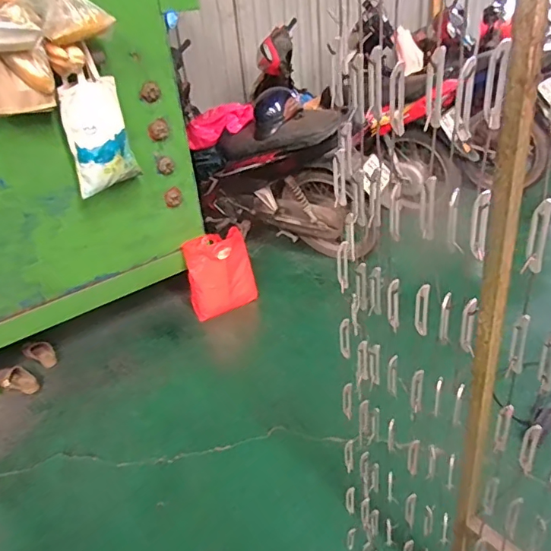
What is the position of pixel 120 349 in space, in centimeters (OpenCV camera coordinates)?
(-68.5, 32.9, 218.6)

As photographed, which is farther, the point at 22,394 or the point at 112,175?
the point at 22,394

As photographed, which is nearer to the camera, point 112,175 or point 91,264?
point 112,175

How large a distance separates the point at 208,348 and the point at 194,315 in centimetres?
19.4

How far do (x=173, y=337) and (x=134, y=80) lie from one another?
3.520 feet

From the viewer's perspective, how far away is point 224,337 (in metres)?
2.245

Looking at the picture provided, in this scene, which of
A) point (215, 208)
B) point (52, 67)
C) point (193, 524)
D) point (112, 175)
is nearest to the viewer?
point (193, 524)

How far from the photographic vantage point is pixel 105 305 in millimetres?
2252

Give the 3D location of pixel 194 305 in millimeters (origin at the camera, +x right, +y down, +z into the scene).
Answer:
(-363, 133, 2232)

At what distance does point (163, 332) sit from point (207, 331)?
0.207 meters

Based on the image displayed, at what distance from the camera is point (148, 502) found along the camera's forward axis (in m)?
1.493

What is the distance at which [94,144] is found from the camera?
171.1 cm

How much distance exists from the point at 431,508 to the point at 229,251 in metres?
1.997

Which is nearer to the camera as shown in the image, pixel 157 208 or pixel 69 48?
pixel 69 48

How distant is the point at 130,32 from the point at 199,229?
84.7 cm

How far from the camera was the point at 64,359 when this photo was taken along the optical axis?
6.971 feet

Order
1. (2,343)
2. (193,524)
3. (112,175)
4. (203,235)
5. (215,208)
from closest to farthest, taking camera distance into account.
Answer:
1. (193,524)
2. (112,175)
3. (2,343)
4. (203,235)
5. (215,208)

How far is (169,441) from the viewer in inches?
66.52

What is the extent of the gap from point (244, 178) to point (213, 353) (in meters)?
0.911

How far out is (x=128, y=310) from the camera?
229.4 cm

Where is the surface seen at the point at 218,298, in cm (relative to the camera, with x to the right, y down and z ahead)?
(-26.0, 10.4, 225.3)

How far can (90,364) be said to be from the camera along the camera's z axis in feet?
7.026

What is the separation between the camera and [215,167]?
2617 mm
